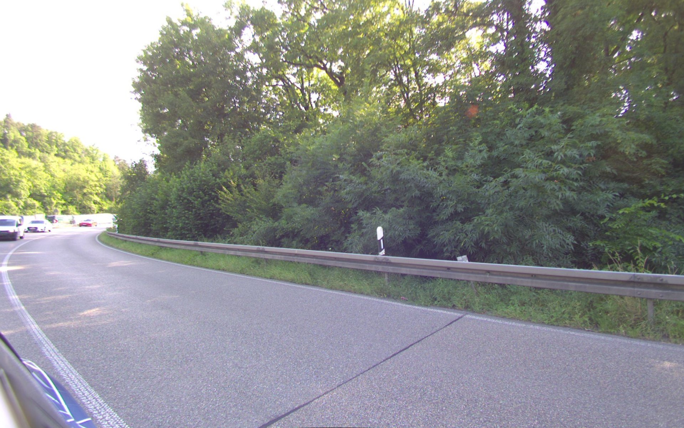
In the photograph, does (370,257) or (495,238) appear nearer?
(495,238)

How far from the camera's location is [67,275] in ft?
32.7

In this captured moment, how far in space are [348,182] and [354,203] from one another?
1.25 m

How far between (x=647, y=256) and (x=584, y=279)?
10.2 feet

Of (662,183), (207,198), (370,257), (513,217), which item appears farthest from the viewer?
(207,198)

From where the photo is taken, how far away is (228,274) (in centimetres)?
992

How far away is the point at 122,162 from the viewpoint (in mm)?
30740

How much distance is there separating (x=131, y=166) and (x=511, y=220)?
32695mm

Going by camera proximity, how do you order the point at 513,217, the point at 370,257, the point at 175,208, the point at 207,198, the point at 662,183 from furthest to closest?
the point at 175,208
the point at 207,198
the point at 662,183
the point at 370,257
the point at 513,217

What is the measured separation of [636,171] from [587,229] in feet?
13.8

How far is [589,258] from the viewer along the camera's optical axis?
24.0ft

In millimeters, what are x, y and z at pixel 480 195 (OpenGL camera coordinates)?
(2904, 326, -7169)

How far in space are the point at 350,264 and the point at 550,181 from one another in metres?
3.98

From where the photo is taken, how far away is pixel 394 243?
760cm

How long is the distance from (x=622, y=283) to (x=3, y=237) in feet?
115

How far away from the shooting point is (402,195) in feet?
29.9

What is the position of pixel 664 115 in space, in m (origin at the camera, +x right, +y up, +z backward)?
(7.62, 2.21, -8.26)

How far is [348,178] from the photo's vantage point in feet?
28.6

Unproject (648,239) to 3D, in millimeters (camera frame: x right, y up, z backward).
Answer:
(5625, -458, -6403)

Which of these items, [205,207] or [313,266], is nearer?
[313,266]

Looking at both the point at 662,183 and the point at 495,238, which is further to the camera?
the point at 662,183

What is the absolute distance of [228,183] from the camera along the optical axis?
17.3 metres

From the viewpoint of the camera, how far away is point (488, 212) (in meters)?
7.55
